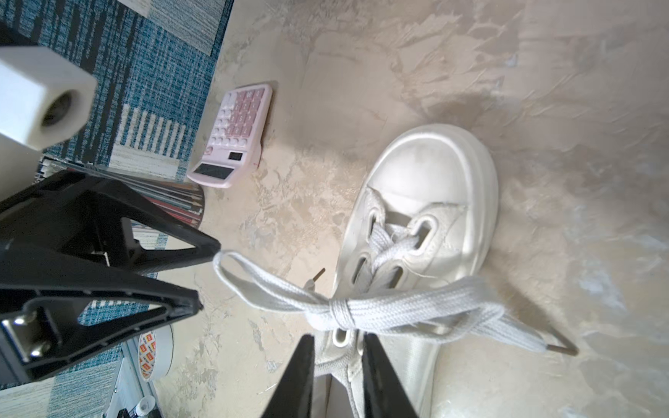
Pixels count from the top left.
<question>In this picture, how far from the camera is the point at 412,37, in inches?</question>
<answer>9.1</answer>
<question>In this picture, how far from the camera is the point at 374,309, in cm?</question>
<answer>14.1</answer>
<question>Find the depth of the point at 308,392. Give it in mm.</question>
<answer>77</answer>
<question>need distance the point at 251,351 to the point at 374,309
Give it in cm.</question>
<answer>24.7</answer>
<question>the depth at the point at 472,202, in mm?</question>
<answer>148</answer>
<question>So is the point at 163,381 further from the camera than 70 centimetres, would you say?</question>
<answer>no</answer>
